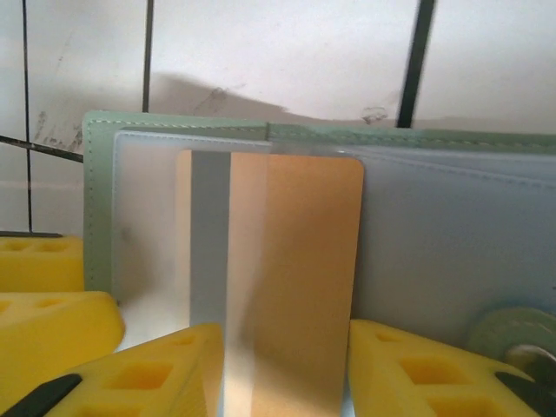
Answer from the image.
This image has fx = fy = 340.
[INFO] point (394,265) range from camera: 81 millimetres
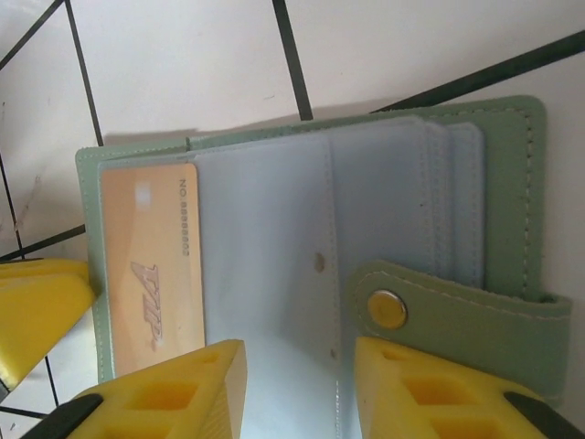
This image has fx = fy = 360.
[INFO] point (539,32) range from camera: 73 millimetres
